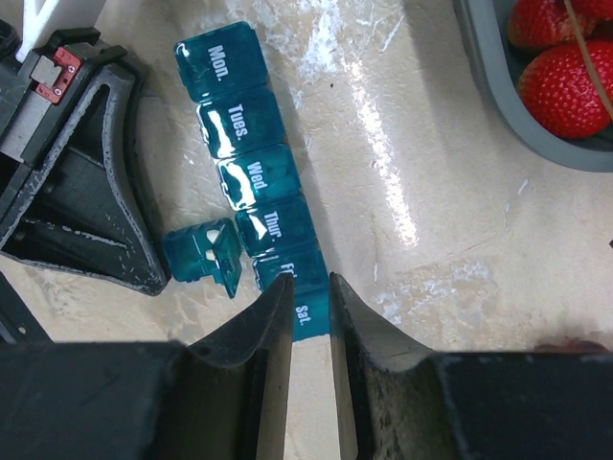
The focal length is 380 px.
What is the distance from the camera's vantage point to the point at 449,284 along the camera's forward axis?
240 mm

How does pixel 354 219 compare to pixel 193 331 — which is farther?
pixel 193 331

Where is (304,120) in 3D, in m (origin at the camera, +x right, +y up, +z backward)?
(-0.005, 0.064, -0.207)

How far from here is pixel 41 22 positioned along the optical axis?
0.406 feet

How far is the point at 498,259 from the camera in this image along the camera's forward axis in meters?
0.234

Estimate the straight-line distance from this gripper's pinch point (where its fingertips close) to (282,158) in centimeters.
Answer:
7.3

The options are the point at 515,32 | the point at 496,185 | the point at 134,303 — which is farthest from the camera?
the point at 134,303

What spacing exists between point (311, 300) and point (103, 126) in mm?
135

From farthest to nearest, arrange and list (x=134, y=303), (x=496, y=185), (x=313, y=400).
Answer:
(x=313, y=400), (x=134, y=303), (x=496, y=185)

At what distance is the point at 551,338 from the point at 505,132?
145mm

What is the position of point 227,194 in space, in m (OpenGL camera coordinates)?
(-0.046, 0.022, -0.199)

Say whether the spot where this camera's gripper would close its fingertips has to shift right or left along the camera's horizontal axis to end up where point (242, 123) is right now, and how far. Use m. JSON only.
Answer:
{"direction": "left", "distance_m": 0.034}

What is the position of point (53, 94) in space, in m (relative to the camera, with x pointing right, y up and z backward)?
(-0.095, 0.051, -0.135)

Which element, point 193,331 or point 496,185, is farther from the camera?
point 193,331

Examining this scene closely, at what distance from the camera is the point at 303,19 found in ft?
0.625

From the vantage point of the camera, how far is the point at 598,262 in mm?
234

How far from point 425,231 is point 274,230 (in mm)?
92

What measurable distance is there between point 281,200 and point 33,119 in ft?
0.358

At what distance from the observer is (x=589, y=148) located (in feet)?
0.500

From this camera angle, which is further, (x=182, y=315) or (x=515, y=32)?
(x=182, y=315)

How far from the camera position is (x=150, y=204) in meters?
0.225

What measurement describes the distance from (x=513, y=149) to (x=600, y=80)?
2.76 inches

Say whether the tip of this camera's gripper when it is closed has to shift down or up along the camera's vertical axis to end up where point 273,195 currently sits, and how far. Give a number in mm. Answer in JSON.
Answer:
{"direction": "up", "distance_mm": 39}

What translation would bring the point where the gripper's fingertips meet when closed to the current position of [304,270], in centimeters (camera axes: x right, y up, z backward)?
(-0.4, -0.2, -6.3)

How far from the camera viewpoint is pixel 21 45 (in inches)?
5.00

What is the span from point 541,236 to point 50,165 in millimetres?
260

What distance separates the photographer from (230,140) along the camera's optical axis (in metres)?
0.188
